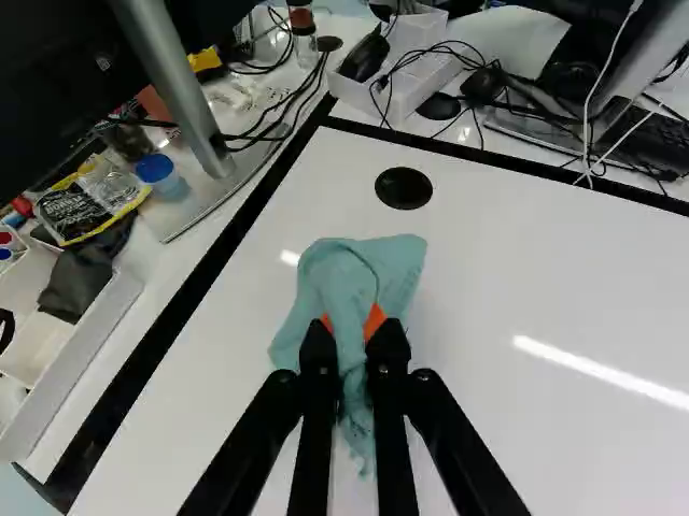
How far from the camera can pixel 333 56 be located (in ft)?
2.076

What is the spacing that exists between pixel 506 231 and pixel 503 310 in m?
0.119

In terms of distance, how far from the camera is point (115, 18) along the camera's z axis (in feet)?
0.834

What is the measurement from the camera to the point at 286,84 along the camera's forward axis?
23.08 inches

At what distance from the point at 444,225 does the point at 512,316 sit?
0.482ft

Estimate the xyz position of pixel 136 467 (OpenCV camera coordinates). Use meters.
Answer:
(-0.206, 0.190, 0.234)

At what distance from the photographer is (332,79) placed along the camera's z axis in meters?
0.475

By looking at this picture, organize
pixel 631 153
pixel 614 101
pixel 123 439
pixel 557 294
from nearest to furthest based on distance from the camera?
pixel 123 439
pixel 557 294
pixel 614 101
pixel 631 153

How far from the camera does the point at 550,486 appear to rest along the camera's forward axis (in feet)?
0.743

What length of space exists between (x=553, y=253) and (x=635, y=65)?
269mm

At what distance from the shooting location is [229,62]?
639mm

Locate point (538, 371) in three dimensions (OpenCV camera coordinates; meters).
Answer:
(0.199, 0.113, 0.273)

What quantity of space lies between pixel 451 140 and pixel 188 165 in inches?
18.73

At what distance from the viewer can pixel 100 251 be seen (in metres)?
0.335

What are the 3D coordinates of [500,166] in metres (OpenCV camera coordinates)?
(0.240, -0.165, 0.419)

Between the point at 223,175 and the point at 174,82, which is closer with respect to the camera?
the point at 174,82

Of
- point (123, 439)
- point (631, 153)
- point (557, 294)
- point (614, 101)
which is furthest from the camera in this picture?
point (631, 153)

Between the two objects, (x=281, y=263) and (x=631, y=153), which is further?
(x=631, y=153)

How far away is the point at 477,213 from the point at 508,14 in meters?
0.395

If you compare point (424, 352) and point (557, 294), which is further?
point (557, 294)

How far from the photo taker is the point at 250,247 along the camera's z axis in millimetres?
349

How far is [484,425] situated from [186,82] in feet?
1.752

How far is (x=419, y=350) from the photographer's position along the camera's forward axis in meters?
0.285
